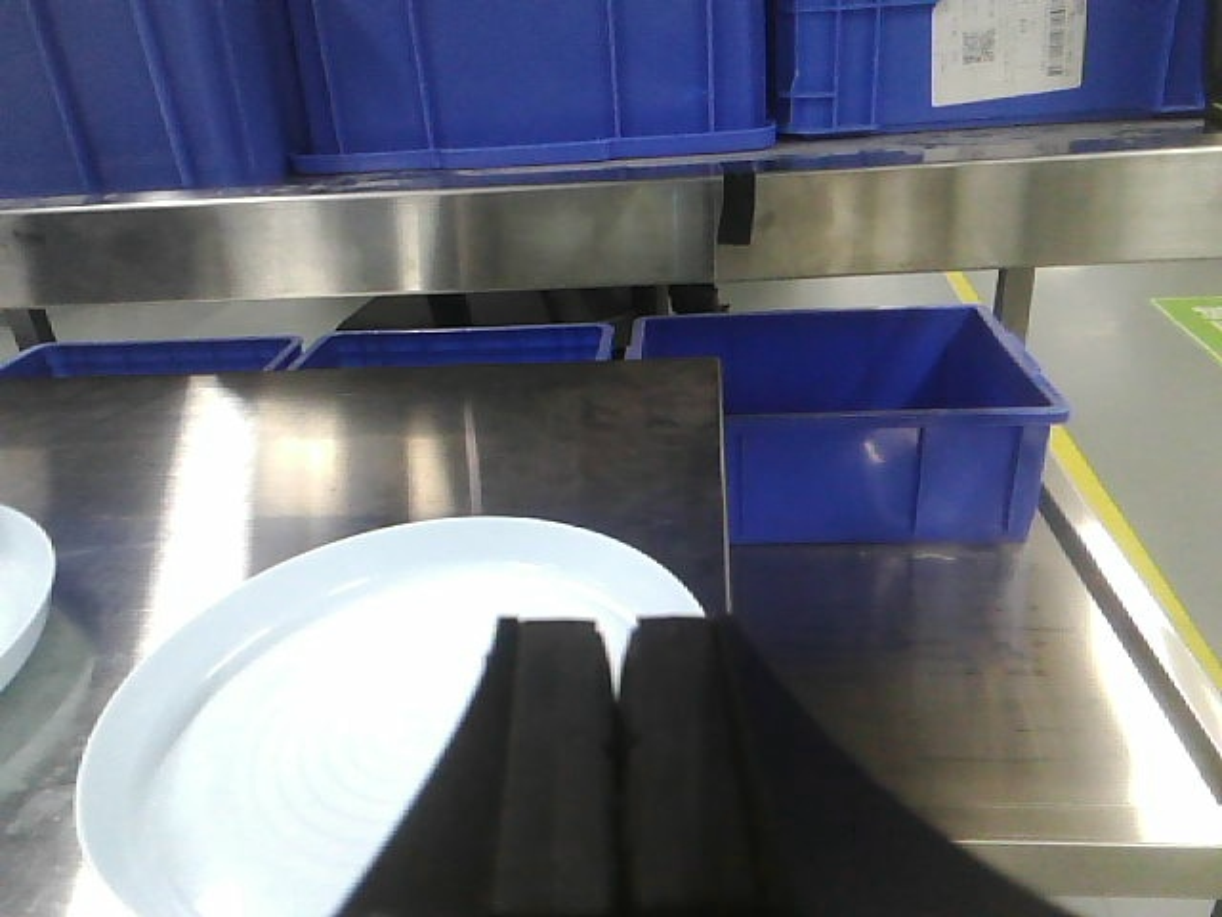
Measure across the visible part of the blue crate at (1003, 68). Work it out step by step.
True span: about 28.4 cm
Opposite edges: (778, 68), (1201, 68)
Span in the image = 1201 - 778 = 423 px
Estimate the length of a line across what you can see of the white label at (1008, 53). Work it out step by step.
True span: about 10.1 cm
Opposite edges: (932, 53), (1083, 53)
Span in the image = 1083 - 932 = 151 px
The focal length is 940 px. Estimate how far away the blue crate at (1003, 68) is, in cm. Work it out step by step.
Distance = focal length * true span / span in the image = 940 * 28.4 / 423 = 63.1 cm
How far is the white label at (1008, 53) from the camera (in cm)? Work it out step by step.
Distance = focal length * true span / span in the image = 940 * 10.1 / 151 = 62.9 cm
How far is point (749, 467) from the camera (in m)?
1.075
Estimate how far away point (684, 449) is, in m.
0.450
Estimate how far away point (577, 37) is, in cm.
65.8
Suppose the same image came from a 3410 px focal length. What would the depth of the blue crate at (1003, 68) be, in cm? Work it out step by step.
Distance = focal length * true span / span in the image = 3410 * 28.4 / 423 = 228.9 cm
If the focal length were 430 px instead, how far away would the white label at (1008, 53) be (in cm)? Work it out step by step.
Distance = focal length * true span / span in the image = 430 * 10.1 / 151 = 28.8 cm
